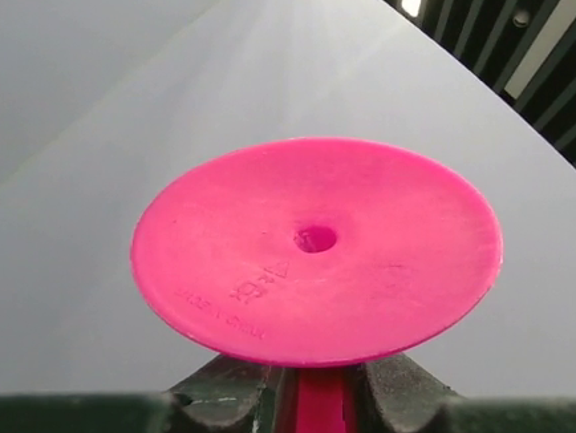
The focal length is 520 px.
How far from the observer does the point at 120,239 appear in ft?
2.50

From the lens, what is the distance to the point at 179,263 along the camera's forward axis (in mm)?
102

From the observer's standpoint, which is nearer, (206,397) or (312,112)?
(206,397)

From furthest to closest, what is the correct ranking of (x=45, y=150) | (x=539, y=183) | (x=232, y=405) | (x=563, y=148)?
(x=563, y=148)
(x=45, y=150)
(x=539, y=183)
(x=232, y=405)

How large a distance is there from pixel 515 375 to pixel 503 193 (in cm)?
24.0

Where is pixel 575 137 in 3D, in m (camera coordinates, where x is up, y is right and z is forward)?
(0.450, 1.631, 2.852)

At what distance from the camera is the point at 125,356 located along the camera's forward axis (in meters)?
0.72

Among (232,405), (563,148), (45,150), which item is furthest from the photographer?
(563,148)

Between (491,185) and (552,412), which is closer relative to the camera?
(552,412)

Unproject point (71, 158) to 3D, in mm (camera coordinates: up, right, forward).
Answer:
(86, -326, 811)

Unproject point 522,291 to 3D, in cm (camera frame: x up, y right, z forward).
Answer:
(-9.8, 30.6, 65.5)

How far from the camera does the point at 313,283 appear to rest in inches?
3.87

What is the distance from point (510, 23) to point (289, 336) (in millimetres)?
2995

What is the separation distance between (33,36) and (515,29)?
2632mm

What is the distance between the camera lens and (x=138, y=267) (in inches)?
3.97

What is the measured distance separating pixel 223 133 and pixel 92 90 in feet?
0.69

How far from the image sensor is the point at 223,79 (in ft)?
2.62

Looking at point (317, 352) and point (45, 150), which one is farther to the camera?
point (45, 150)

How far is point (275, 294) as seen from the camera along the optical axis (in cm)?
9.7

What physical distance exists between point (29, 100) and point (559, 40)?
2462mm

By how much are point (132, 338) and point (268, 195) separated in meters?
0.67

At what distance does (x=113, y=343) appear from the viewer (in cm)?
72.9

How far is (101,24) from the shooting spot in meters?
0.73
